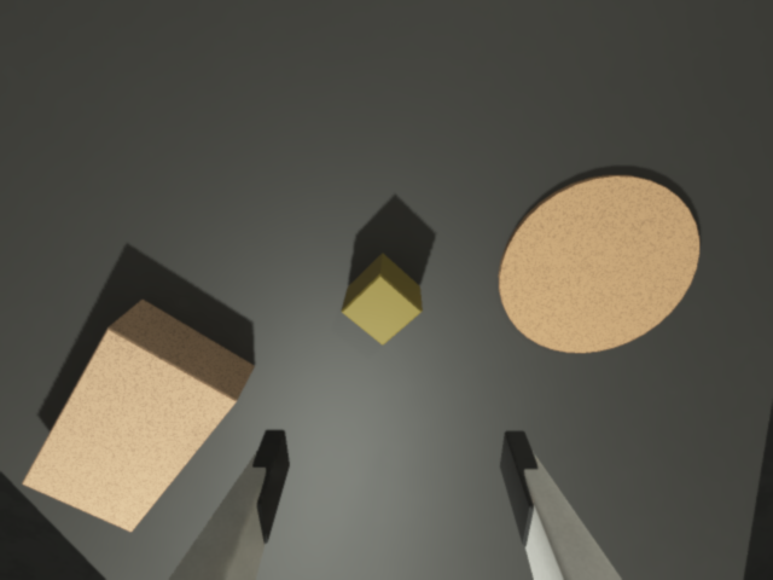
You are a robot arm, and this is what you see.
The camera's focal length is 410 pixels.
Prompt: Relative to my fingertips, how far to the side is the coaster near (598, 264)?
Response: Roughly 109 millimeters right for the coaster near (598, 264).

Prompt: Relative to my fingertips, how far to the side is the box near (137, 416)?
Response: Roughly 149 millimeters left for the box near (137, 416).

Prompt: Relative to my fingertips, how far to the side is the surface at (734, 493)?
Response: Roughly 249 millimeters right for the surface at (734, 493).

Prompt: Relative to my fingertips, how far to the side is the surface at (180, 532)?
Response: Roughly 174 millimeters left for the surface at (180, 532).

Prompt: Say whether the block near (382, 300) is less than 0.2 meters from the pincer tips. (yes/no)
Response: yes

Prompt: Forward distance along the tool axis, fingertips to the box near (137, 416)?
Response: 94 millimeters in the pointing direction.

